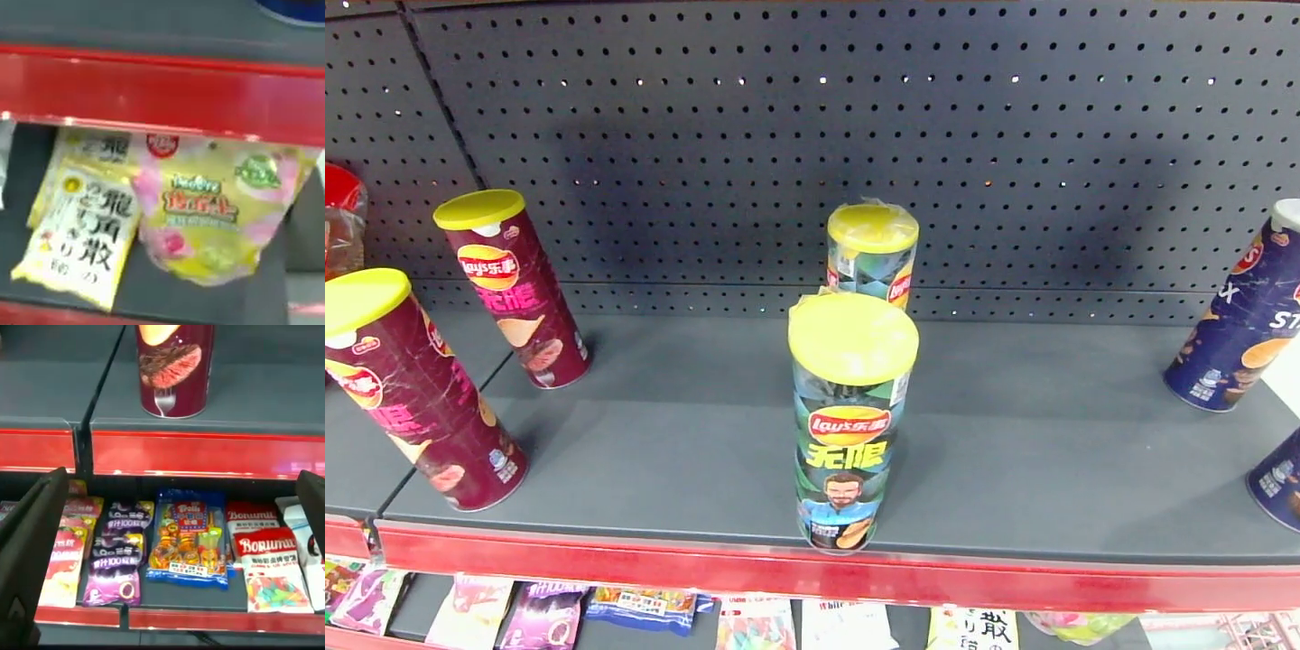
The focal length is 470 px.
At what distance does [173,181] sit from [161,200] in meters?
0.03

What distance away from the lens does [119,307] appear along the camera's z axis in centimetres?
57.3

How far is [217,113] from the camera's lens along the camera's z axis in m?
0.23

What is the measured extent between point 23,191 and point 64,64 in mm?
467

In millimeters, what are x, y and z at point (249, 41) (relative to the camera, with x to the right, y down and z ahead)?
(41, -57, 221)

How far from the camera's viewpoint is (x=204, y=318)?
576 mm

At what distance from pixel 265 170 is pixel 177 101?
25.7 centimetres

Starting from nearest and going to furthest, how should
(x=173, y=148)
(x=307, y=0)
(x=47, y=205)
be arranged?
1. (x=307, y=0)
2. (x=173, y=148)
3. (x=47, y=205)

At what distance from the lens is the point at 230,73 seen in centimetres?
22.2

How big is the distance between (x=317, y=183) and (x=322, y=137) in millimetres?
1070

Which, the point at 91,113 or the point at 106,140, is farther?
the point at 106,140

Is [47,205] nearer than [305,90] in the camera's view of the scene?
No

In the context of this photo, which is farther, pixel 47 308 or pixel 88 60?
pixel 47 308

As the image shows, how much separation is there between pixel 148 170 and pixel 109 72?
281 mm

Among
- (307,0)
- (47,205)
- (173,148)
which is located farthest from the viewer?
(47,205)

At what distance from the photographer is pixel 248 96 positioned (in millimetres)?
228

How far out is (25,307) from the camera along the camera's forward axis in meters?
0.57

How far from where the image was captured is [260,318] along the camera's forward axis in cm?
58.3

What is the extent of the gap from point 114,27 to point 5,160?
19.60 inches

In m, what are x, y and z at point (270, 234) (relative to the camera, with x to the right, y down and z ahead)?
(0.113, 0.077, 0.522)

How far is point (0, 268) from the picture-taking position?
58.9cm

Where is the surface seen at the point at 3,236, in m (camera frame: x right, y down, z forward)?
(-0.213, 0.098, 0.615)

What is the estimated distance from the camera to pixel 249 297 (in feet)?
1.96
